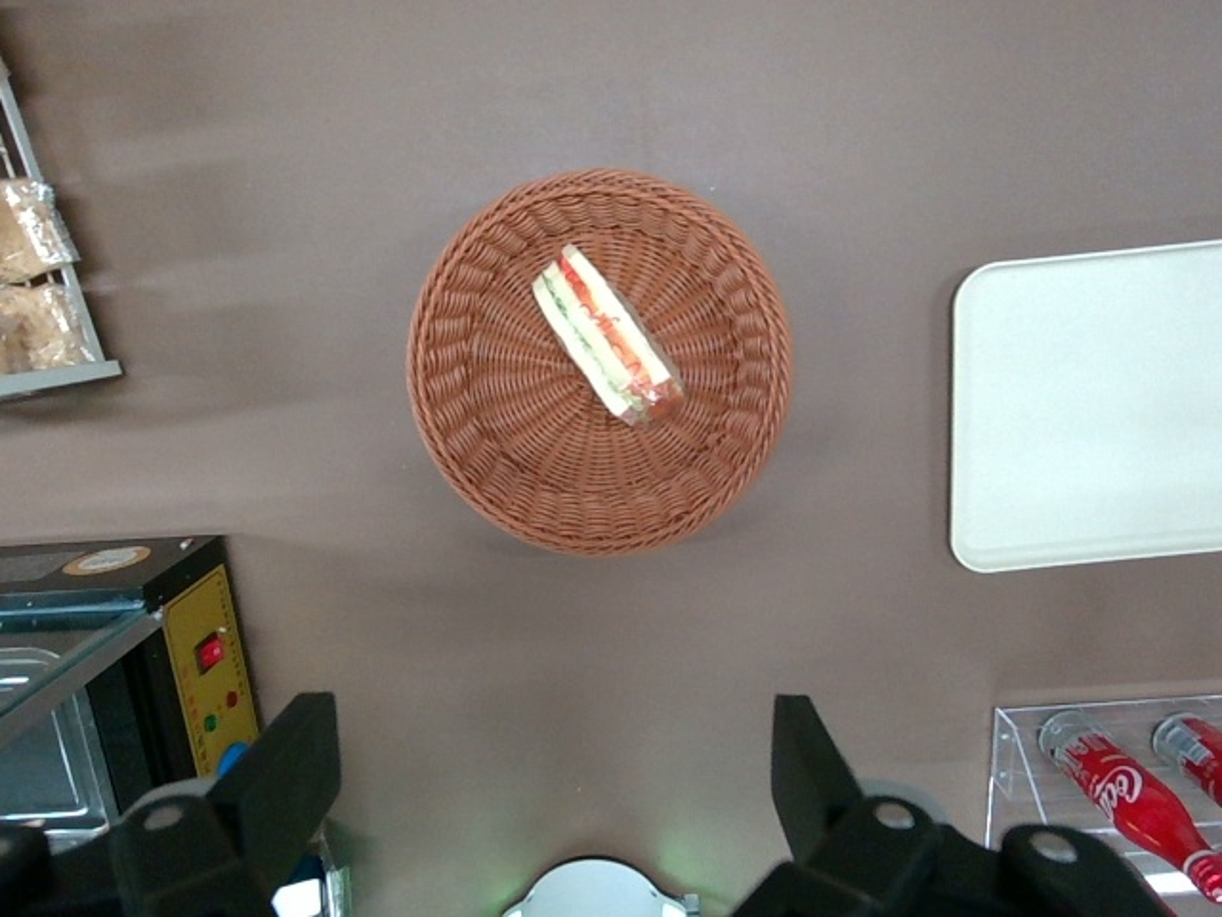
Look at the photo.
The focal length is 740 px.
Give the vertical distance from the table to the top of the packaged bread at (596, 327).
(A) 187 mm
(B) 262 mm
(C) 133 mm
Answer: C
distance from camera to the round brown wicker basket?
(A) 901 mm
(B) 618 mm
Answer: B
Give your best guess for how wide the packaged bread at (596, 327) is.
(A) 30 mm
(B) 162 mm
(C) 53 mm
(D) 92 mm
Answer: C
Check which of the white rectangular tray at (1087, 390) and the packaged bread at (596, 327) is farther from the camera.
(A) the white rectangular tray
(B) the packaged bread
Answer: A
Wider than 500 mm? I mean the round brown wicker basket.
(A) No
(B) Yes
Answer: A
